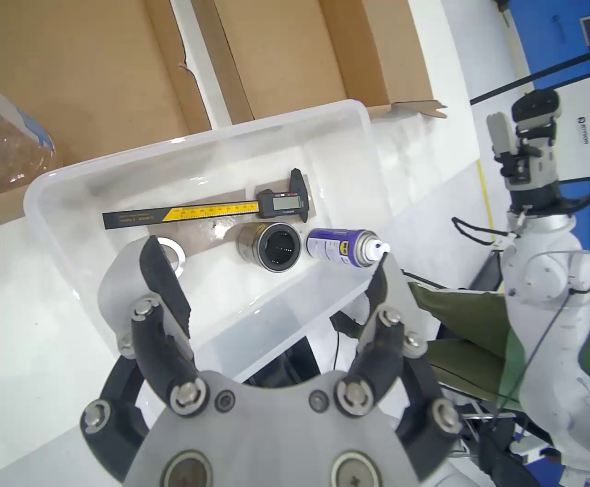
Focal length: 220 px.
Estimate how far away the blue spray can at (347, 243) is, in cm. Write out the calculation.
True size ≈ 4.0 cm
Opposite edges: (347, 230), (347, 264)
Size in the image = 264 − 230 = 34 px
Distance = focal length × true size / size in the image = 220 × 4.0 / 34 = 25.9 cm
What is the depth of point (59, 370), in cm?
20.1
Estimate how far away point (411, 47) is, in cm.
41.1
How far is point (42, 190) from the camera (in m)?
0.120
